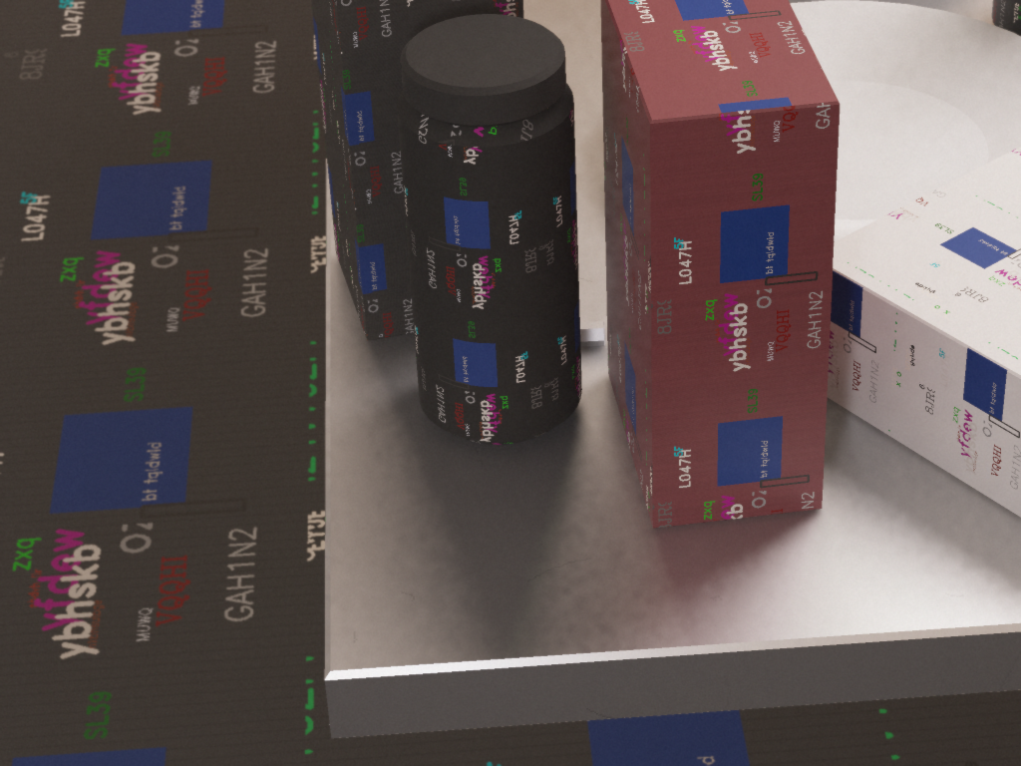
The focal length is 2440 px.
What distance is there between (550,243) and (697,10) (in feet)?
0.311

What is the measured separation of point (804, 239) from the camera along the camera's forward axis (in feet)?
2.563

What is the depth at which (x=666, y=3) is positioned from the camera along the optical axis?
0.811 m

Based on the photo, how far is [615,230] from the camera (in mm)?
853

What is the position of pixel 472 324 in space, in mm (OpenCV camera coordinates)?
(-13, -20, 849)

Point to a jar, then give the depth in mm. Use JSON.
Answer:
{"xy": [492, 226], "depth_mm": 824}

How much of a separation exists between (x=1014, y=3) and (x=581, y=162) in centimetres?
21.6

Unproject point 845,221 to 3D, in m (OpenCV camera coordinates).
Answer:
(0.135, -0.065, 0.987)

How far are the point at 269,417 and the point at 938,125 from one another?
0.972 metres

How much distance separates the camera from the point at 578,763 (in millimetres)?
1612

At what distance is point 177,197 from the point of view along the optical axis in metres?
2.213

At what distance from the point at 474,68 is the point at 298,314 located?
1256 mm

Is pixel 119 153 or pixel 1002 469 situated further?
pixel 119 153

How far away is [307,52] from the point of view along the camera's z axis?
2.429 m

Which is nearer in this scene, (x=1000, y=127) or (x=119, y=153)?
(x=1000, y=127)

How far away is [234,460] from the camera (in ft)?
6.211

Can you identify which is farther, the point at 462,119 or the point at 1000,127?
the point at 1000,127

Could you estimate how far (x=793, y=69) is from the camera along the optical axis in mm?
771
